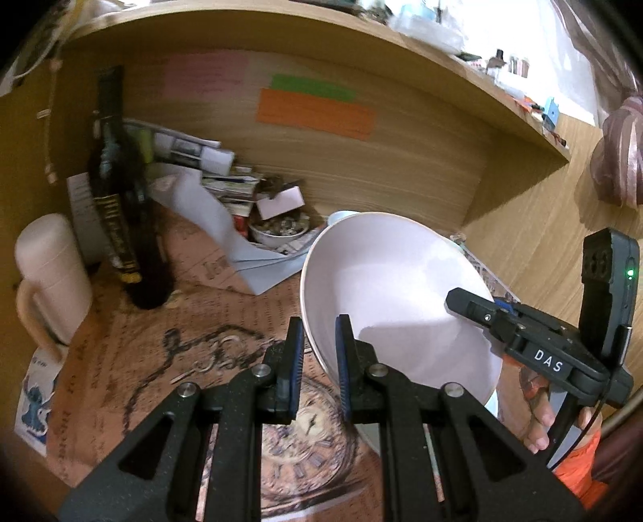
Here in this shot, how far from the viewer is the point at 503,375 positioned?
0.26m

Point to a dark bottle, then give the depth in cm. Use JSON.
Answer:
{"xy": [116, 208], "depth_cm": 17.8}

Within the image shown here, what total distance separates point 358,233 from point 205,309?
0.22m

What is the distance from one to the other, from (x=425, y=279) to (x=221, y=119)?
0.40 m

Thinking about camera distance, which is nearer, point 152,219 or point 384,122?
point 152,219

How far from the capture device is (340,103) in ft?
1.21

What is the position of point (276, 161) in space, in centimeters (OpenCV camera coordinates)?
(-8.0, -17.6, 41.5)

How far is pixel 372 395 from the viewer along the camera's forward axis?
6.9cm

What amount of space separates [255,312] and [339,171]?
11.85 inches

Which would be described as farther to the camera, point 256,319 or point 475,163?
point 475,163

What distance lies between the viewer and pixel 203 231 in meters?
0.29

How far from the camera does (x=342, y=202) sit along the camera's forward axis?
1.606 ft

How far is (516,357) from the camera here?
0.315 feet

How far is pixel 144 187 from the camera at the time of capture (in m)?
0.21

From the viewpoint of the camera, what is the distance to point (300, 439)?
0.18m

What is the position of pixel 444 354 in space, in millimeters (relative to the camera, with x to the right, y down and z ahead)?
(91, 71, 155)

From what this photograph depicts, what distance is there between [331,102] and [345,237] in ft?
1.06

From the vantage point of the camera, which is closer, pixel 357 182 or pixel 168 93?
pixel 168 93

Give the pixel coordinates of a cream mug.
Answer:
(52, 278)
